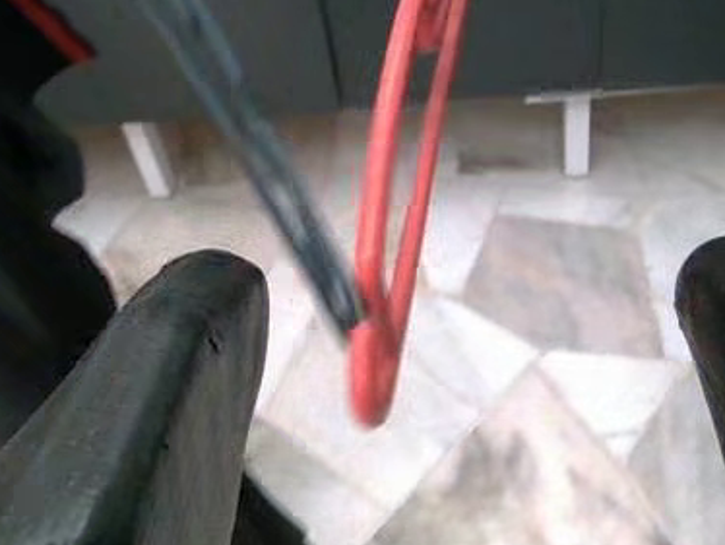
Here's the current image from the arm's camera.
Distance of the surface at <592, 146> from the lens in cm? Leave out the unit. 131
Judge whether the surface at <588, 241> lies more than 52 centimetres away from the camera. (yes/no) yes
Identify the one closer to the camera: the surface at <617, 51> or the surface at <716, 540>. surface at <716, 540>
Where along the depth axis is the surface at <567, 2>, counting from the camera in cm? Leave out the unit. 98
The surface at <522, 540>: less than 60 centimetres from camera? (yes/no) no
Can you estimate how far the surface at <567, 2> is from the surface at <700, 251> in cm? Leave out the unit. 98
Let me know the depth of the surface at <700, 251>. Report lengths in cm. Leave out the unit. 9
